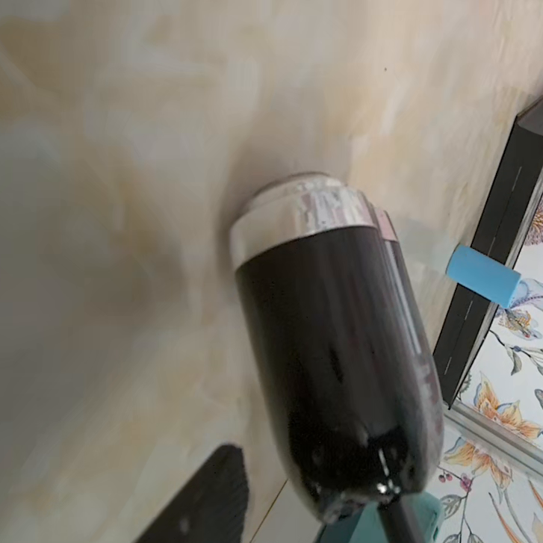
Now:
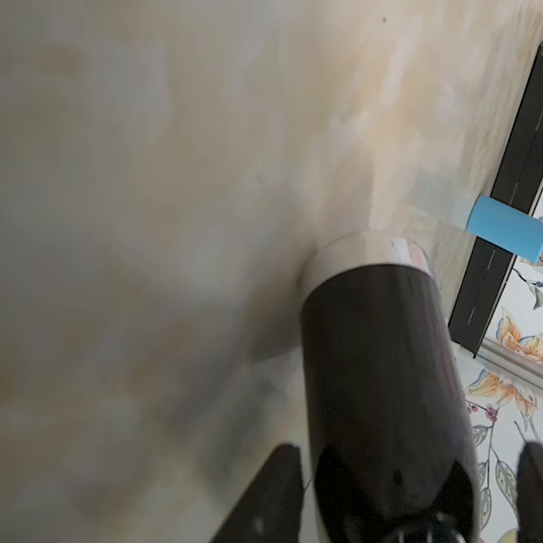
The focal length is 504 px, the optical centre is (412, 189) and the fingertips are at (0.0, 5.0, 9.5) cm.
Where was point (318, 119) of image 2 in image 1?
[337, 132]
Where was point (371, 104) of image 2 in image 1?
[372, 131]
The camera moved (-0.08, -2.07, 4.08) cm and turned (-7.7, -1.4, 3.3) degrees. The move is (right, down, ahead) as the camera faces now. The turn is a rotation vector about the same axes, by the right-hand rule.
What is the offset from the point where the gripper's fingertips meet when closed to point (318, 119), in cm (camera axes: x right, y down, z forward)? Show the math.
Match in image 1: (337, 132)
Lens distortion: small
Corrected for the turn = (337, 132) rotated by (7.7, 1.4, -3.3) degrees = (343, 66)
Shift in y = 66 - 119 = -53 px
Pixels from centre = 66 - 189 = -123 px
Depth = (focal length · move down - pixels from centre · move ahead) / shift = (504 · (-2.07) - (-123) · 4.08) / (-53) = (-1043.28 - (-501.84)) / (-53) = -541.44 / (-53) = 10.2 cm
Right of the camera = (x - centre x) · depth / focal length = (318 - 412) · 10.2 / 504 = -1.9 cm
Down from the camera = (y - centre y) · depth / focal length = (119 - 189) · 10.2 / 504 = -1.4 cm
Offset = (right, down, depth) - fingertips = (-1.9, -1.4, 10.2) - (0.0, 5.0, 9.5) = (-1.9, -6.4, 0.7) cm
Between the fingers? no
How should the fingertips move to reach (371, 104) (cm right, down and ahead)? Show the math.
Match in image 1: (372, 131)
Lens distortion: small
Corrected for the turn = (372, 131) rotated by (7.7, 1.4, -3.3) degrees = (378, 63)
Shift in y = 63 - 104 = -41 px
Pixels from centre = 63 - 189 = -126 px
Depth = (focal length · move down - pixels from centre · move ahead) / shift = (504 · (-2.07) - (-126) · 4.08) / (-41) = (-1043.28 - (-514.08)) / (-41) = -529.2 / (-41) = 12.9 cm
Right of the camera ≈ -1.0 cm
Down from the camera ≈ -2.0 cm
Offset = (right, down, depth) - fingertips = (-1.0, -2.0, 12.9) - (0.0, 5.0, 9.5) = (-1.0, -7.0, 3.4) cm
Between the fingers? no
